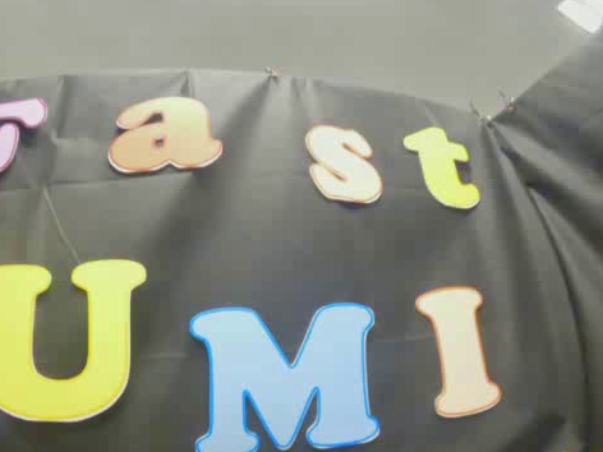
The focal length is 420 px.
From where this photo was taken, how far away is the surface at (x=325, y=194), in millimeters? 982 millimeters
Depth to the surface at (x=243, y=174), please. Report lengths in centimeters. 94.8 centimeters
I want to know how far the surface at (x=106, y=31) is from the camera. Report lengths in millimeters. 2276 millimeters
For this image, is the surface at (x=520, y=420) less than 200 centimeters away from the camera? yes
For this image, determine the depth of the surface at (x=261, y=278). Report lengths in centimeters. 81.0 centimeters
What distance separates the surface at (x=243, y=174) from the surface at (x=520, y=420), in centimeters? 95.4 centimeters
